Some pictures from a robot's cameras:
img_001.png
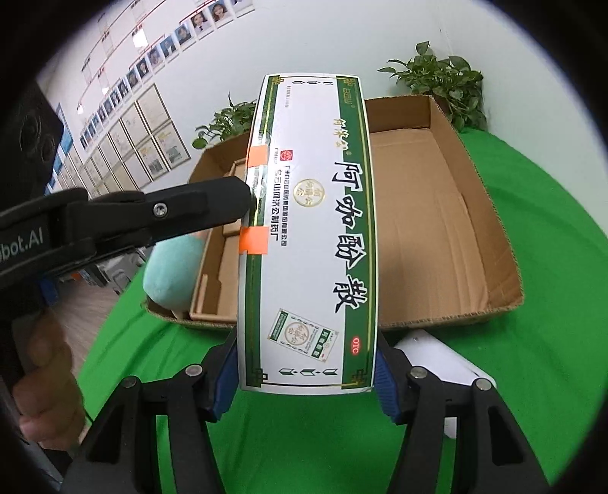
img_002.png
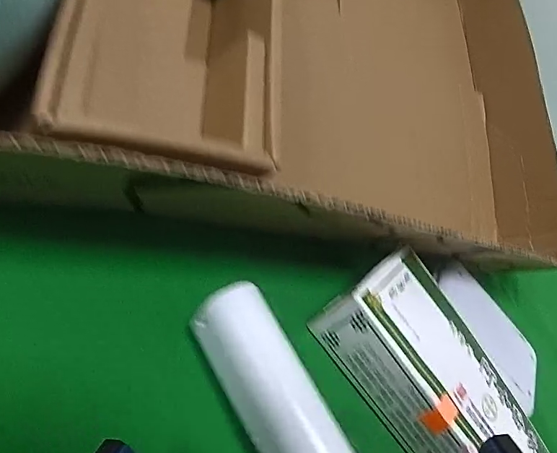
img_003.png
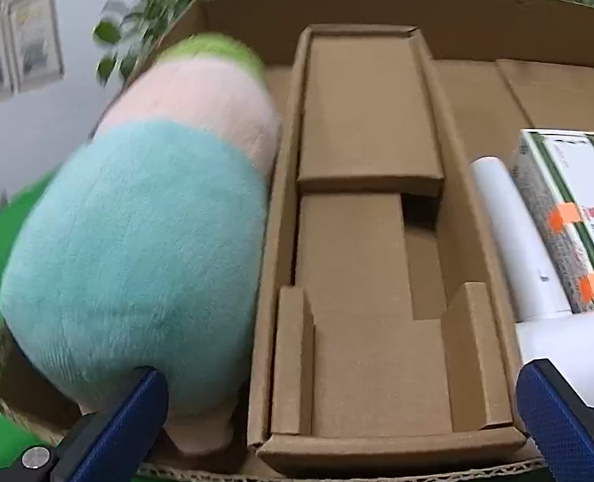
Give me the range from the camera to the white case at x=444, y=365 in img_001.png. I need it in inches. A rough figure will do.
6 inches.

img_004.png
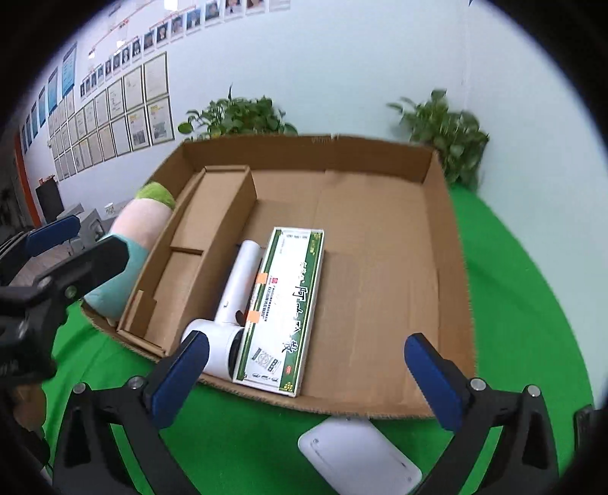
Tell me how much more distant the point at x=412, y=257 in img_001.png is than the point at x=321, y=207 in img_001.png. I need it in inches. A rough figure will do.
6 inches.

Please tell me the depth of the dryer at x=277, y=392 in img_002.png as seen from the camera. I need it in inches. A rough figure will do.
6 inches.

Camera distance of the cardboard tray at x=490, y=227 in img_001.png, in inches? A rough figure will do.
7 inches.

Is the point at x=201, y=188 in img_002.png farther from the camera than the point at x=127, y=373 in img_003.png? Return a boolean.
True

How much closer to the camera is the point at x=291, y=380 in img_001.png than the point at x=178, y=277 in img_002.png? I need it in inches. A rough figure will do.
4 inches.

